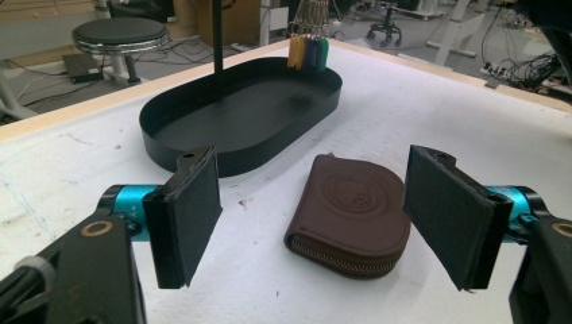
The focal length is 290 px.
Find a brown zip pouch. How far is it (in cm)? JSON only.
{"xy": [350, 226], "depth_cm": 21.1}
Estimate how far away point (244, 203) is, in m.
0.259
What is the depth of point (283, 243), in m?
0.228
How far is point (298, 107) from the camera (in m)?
0.406
